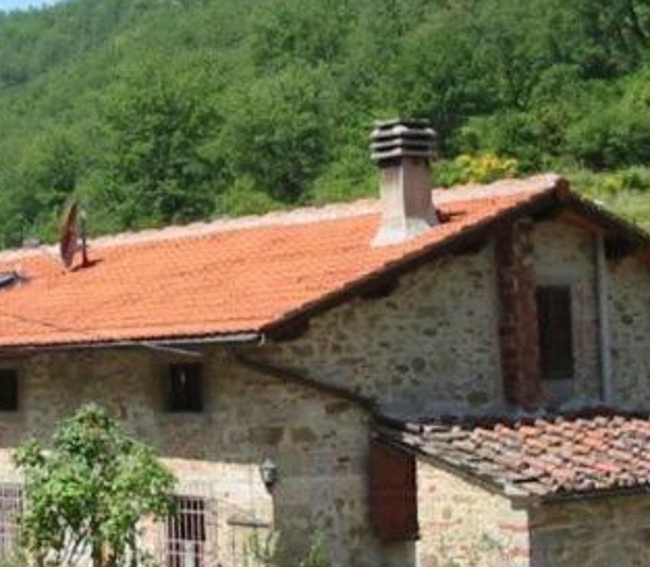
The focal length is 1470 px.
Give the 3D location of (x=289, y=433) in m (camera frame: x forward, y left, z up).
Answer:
(16.73, 0.40, -1.70)

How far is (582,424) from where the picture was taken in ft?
61.1

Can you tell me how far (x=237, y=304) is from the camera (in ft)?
57.0

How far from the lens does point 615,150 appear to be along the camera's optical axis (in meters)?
79.9

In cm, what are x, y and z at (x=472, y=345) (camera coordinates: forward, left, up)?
(1878, -186, -79)

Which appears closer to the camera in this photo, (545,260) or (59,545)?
(59,545)

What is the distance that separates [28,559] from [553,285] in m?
7.87

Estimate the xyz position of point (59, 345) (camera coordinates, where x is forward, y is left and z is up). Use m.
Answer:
(18.27, 3.34, -0.78)

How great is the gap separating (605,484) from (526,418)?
262 centimetres

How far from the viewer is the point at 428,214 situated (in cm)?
1930

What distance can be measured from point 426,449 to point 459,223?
339cm

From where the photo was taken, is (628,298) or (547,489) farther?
(628,298)

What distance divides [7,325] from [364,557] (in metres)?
6.25

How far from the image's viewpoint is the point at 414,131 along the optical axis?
19.2 metres

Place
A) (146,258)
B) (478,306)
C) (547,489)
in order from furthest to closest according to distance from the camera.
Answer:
(146,258) > (478,306) > (547,489)

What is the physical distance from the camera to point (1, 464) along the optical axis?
19987mm

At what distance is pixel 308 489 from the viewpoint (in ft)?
55.0

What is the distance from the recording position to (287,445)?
16714 mm

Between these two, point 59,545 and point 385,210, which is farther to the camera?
point 385,210

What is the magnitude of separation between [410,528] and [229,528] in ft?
6.86

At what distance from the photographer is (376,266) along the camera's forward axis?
17352 mm

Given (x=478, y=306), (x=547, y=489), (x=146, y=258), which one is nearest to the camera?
(x=547, y=489)

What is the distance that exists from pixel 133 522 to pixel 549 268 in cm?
714
